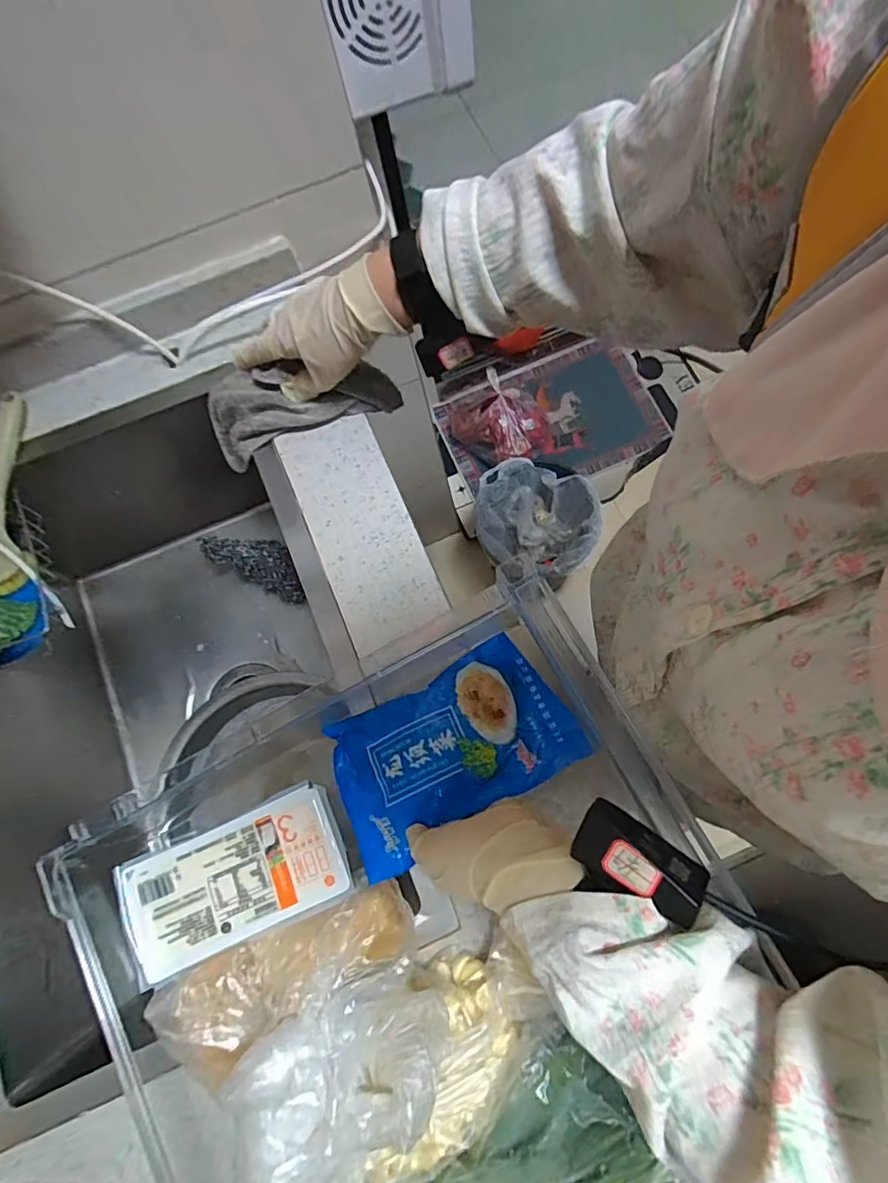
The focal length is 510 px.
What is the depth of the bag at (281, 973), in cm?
35.1
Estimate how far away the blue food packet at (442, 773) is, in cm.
41.2
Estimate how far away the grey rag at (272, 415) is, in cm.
52.9
